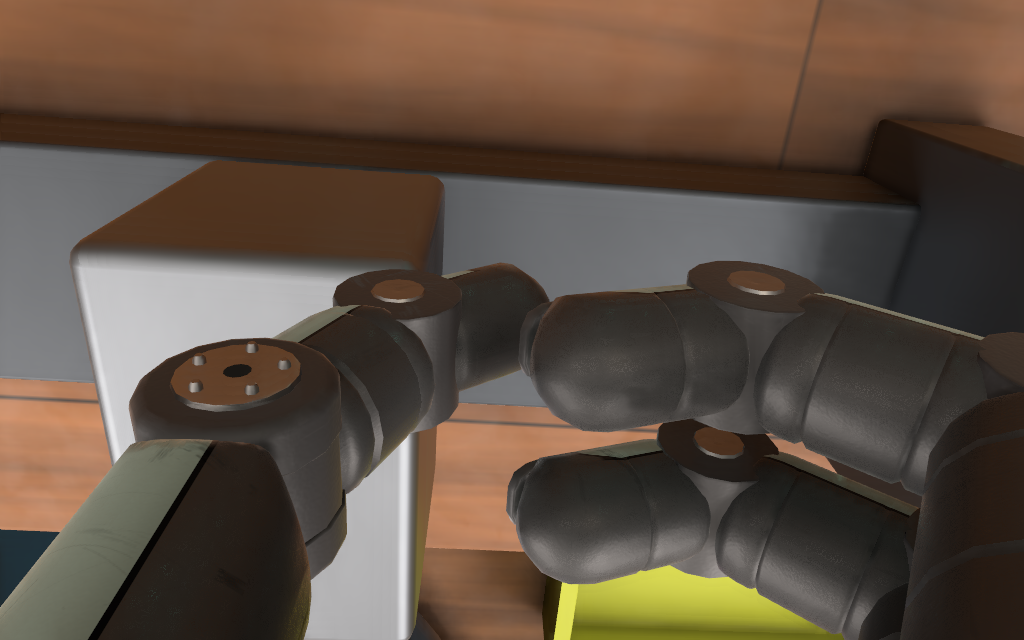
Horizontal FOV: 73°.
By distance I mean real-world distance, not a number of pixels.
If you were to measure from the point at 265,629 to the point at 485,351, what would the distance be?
73mm

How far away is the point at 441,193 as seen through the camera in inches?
9.86

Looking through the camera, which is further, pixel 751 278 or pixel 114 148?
pixel 114 148

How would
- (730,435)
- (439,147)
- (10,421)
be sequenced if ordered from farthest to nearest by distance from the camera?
(10,421) → (439,147) → (730,435)

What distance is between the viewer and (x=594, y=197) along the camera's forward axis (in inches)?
12.27

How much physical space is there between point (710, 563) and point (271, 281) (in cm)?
12.2

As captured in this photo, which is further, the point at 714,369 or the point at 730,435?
the point at 730,435

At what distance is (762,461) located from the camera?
0.384 ft

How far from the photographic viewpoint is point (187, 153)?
11.89 inches

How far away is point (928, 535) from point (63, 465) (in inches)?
19.68

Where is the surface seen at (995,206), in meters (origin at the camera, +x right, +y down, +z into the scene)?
(0.190, -0.045, 0.272)

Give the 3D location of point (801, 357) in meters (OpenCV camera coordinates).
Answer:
(0.041, 0.005, 0.097)

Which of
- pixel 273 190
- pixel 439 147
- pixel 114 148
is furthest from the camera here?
pixel 439 147

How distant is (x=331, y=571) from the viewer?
218 mm

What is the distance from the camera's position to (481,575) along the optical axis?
89.3 cm

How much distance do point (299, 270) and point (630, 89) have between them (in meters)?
0.232

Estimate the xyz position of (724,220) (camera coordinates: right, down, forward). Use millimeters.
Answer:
(97, -46, 318)

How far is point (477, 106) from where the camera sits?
352 millimetres

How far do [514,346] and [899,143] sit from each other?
28.8 cm

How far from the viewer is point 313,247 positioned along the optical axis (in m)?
0.182

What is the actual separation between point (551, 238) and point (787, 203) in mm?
108

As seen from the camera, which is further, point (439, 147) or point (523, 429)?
point (523, 429)

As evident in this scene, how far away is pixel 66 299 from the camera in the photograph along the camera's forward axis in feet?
1.075
